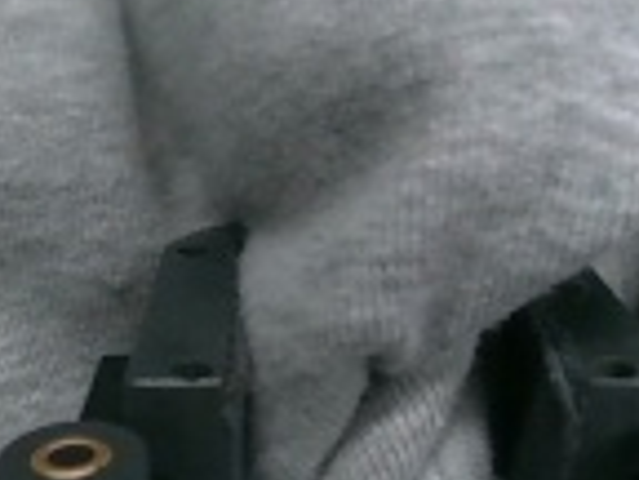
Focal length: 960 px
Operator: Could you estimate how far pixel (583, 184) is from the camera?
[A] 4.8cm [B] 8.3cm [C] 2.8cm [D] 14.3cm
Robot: B
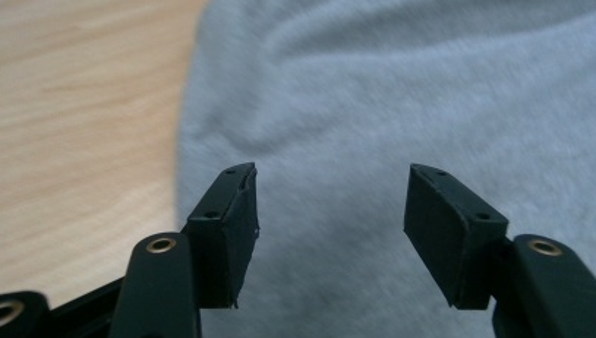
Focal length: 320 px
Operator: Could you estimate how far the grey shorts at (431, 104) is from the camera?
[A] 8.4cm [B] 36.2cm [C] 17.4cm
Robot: C
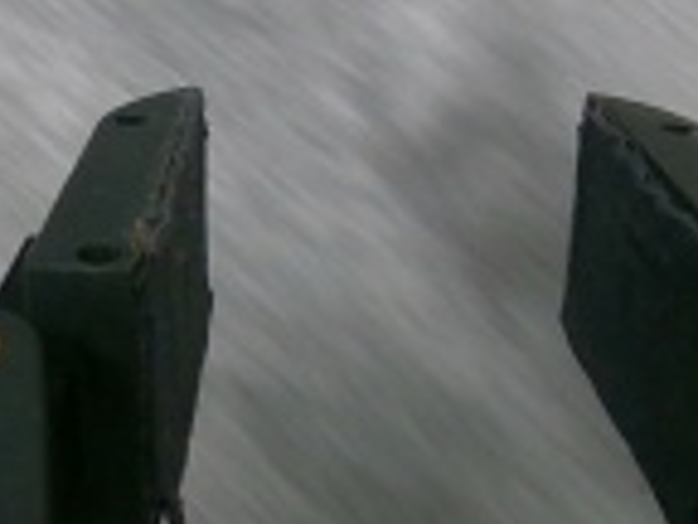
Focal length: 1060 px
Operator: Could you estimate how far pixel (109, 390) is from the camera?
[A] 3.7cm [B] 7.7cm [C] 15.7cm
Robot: B
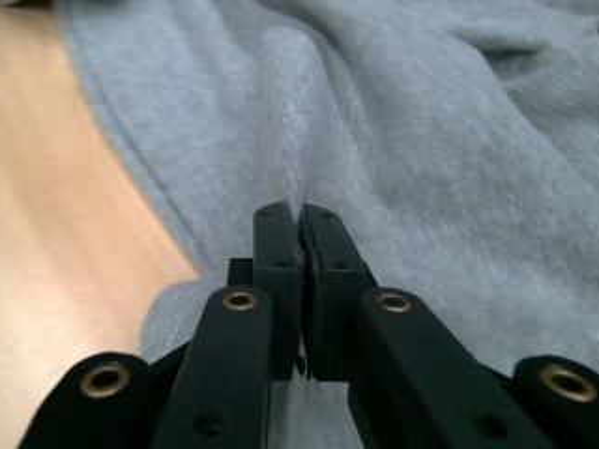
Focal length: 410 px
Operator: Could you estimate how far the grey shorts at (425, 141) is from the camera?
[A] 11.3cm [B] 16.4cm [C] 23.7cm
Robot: B
